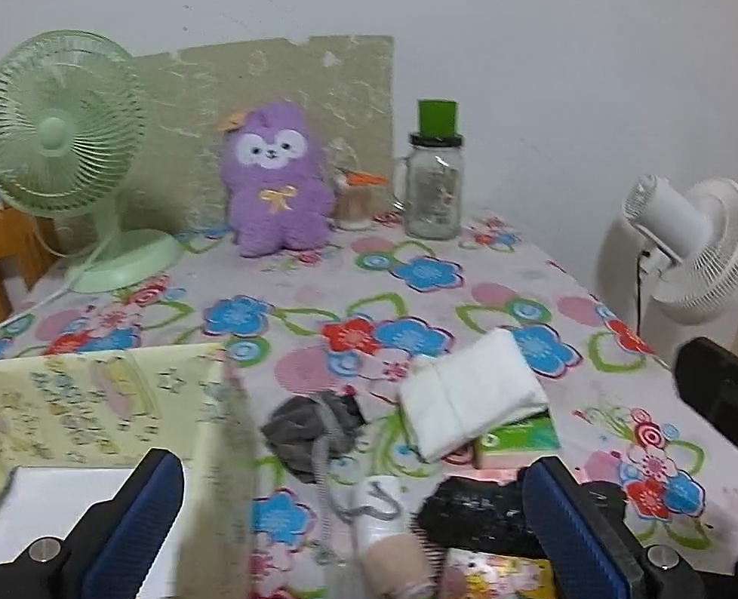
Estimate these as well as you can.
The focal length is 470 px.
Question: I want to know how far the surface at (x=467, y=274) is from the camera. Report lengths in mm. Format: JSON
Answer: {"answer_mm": 537}

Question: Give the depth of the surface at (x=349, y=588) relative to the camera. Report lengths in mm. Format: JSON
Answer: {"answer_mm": 209}

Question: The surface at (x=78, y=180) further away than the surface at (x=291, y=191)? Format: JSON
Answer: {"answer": false}

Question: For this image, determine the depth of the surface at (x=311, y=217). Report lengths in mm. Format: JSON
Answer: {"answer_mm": 594}

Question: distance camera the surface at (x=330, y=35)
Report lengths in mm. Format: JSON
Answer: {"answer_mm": 610}

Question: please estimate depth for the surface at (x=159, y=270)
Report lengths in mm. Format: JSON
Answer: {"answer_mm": 566}

